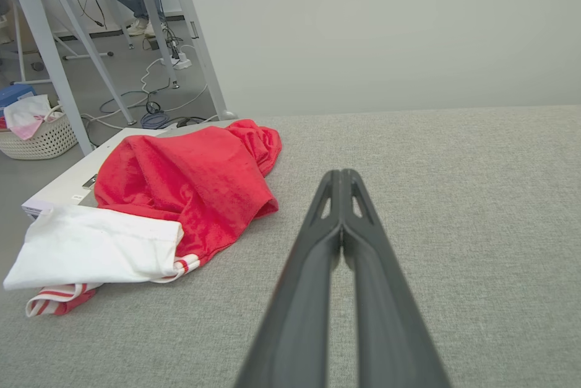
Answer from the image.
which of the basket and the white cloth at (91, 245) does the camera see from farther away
the basket

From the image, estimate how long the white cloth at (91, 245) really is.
0.127 m

